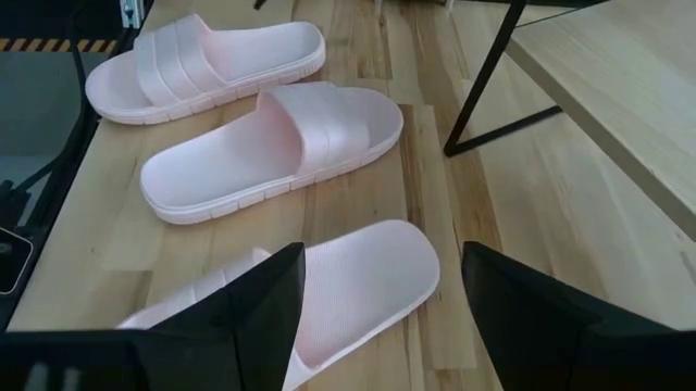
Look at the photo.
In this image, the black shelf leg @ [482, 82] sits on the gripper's right.
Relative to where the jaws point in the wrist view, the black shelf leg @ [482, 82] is 0.04 m up.
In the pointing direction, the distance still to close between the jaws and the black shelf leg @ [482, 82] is 0.21 m.
